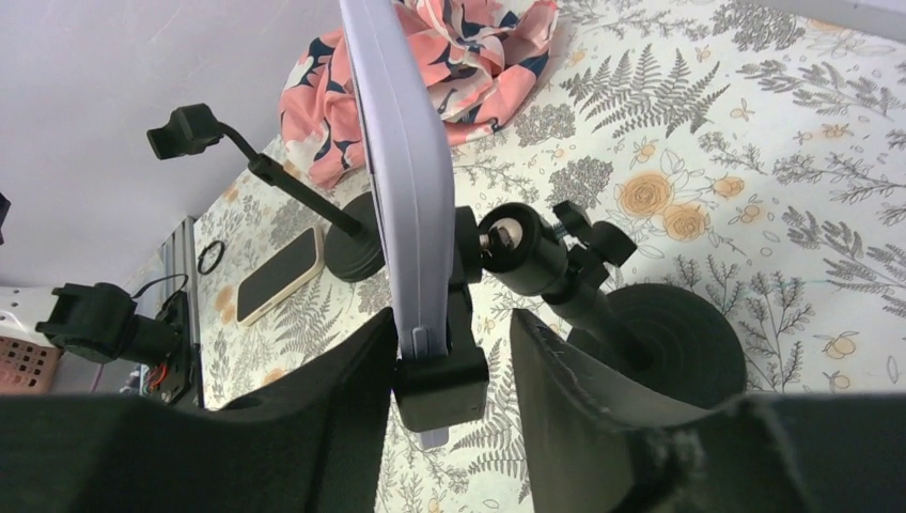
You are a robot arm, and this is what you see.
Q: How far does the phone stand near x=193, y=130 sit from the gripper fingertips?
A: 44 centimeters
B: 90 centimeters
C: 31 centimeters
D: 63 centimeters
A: C
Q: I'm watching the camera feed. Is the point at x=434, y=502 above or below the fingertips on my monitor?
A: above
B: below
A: B
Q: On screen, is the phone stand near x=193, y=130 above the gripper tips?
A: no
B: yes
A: B
